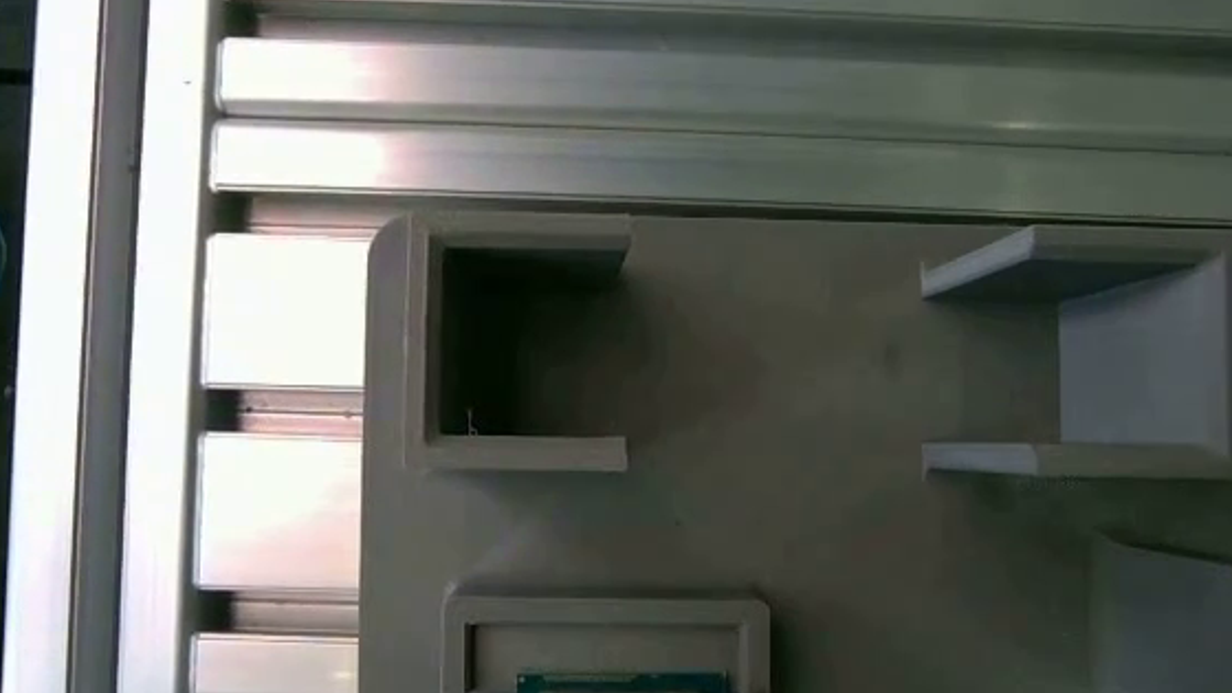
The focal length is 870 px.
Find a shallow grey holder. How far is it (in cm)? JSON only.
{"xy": [1149, 298], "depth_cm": 14.4}
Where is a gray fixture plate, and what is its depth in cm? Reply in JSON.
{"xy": [773, 364], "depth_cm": 16.8}
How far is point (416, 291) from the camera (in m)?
0.129
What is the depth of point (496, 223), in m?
0.132
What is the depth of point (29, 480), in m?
0.171
